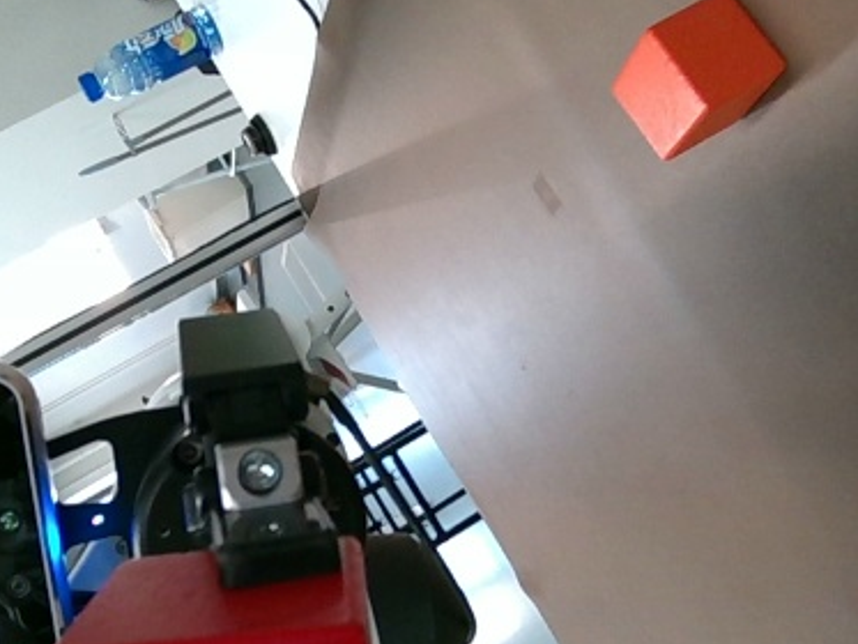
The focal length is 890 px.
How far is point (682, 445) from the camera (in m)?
0.679
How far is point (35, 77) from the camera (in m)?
2.487
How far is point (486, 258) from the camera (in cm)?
82.2
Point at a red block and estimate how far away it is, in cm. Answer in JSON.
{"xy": [700, 70], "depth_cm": 40.4}
